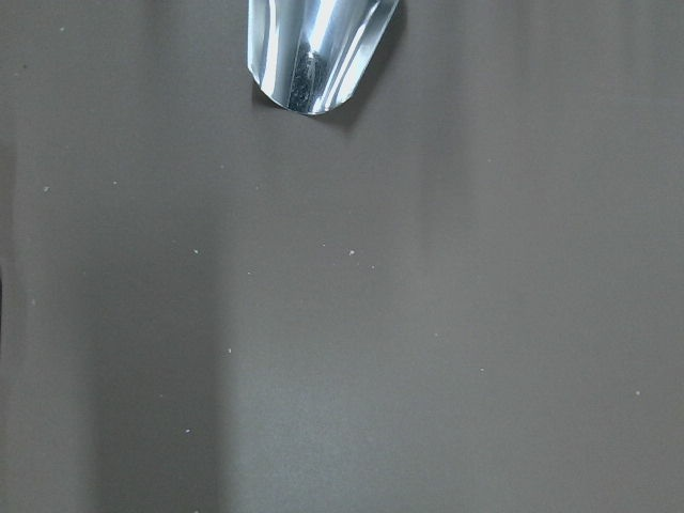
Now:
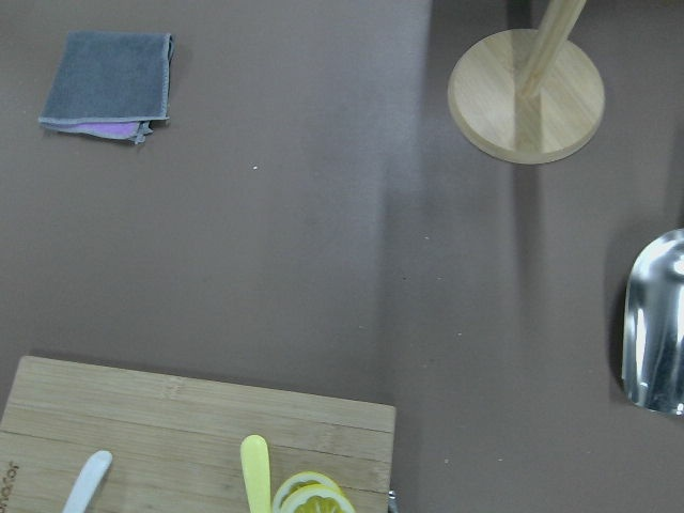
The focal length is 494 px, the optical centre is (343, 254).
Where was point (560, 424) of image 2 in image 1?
[191, 136]
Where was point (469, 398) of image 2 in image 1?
[77, 111]
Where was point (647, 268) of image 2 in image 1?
out of view
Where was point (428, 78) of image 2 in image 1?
out of view
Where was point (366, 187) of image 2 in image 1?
out of view
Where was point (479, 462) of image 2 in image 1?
[90, 187]
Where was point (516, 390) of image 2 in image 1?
[137, 98]
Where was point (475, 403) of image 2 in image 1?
[84, 117]
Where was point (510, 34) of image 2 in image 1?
out of view
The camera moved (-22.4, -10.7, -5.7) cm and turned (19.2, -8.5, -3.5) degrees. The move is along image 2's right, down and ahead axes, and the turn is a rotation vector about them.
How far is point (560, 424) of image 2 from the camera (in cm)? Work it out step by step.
Match in image 1: (191, 136)
Lens distortion: small
Without the rotation = (191, 136) rotated by (-19.2, 8.5, 3.5) degrees = (274, 299)
Parallax in x = 274 − 560 = -286 px
Pixels from centre = 274 − 343 = -69 px
Depth = (focal length × move right − pixels from centre × move ahead) ÷ parallax = (494 × (-22.4) − (-69) × (-5.7)) ÷ (-286) = (-11065.6 − 393.3) ÷ (-286) = -11458.9 ÷ (-286) = 40.1 cm
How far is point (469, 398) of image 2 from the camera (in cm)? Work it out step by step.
Match in image 1: (77, 111)
Lens distortion: small
Without the rotation = (77, 111) rotated by (-19.2, 8.5, 3.5) degrees = (177, 272)
Parallax in x = 177 − 469 = -292 px
Pixels from centre = 177 − 343 = -166 px
Depth = (focal length × move right − pixels from centre × move ahead) ÷ parallax = (494 × (-22.4) − (-166) × (-5.7)) ÷ (-292) = (-11065.6 − 946.2) ÷ (-292) = -12011.8 ÷ (-292) = 41.1 cm
